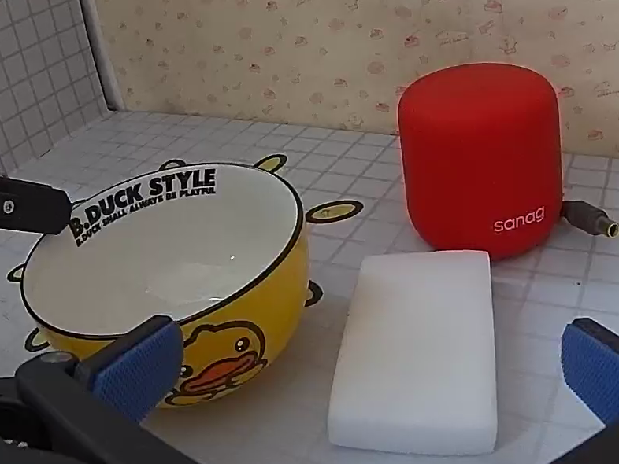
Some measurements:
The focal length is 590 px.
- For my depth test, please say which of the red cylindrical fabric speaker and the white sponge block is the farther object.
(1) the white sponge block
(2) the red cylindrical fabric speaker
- 2
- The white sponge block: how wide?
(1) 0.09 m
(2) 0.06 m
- 2
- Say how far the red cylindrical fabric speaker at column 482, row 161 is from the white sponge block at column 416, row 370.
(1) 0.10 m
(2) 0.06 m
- 1
